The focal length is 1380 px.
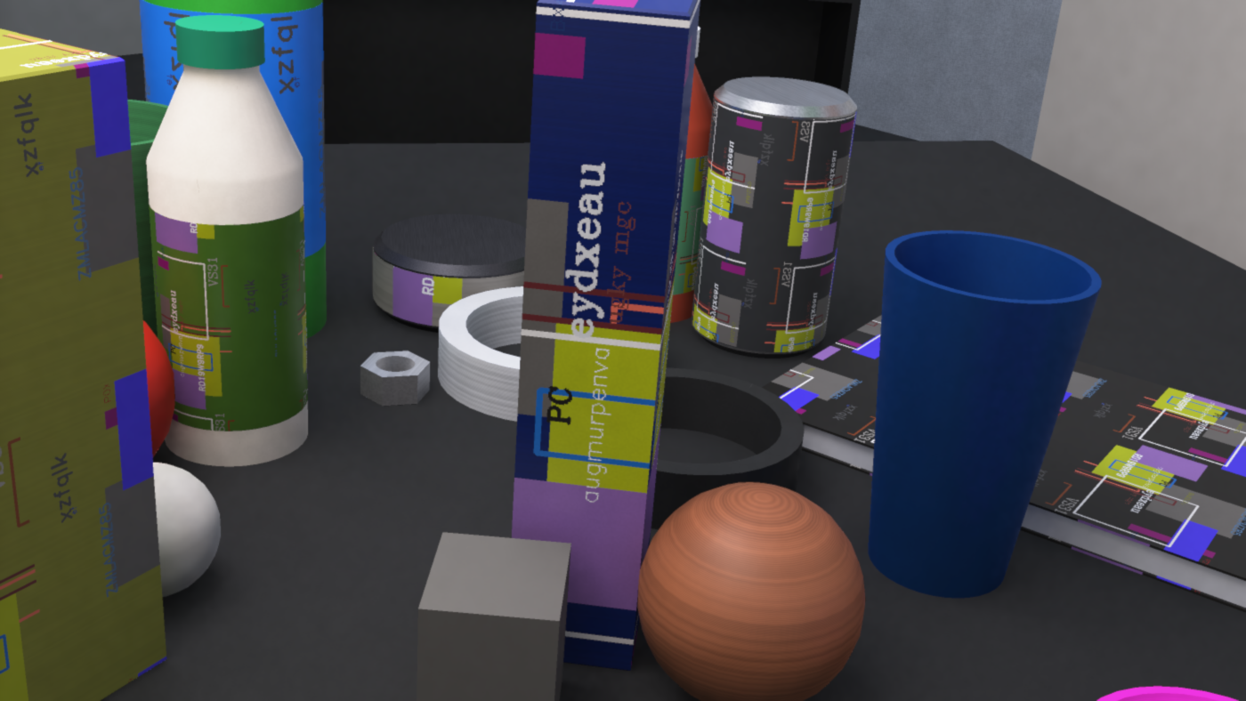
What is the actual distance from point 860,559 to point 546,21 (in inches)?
9.40

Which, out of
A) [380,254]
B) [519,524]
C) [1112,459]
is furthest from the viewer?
[380,254]

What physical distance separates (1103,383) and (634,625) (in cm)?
30.7

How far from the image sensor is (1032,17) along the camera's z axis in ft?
10.985

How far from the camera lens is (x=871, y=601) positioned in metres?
0.470

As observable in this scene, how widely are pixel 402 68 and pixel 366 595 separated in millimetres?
1621

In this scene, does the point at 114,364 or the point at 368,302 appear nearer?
the point at 114,364

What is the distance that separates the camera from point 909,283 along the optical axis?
438mm

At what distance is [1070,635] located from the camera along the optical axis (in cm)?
46.0

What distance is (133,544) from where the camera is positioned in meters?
0.387

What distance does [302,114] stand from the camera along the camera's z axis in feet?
1.957

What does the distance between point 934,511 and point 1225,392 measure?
0.272 m

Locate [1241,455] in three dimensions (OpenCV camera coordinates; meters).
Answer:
(0.255, 0.043, 0.568)

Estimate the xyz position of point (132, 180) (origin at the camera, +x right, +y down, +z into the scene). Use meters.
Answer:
(-0.126, -0.044, 0.353)

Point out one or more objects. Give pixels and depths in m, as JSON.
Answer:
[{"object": "can", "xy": [772, 214], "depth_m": 0.624}, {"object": "block", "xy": [493, 620], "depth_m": 0.363}]

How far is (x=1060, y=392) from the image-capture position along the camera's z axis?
44.9 centimetres

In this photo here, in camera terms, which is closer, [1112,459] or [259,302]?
[259,302]

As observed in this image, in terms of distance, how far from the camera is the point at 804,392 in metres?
0.593
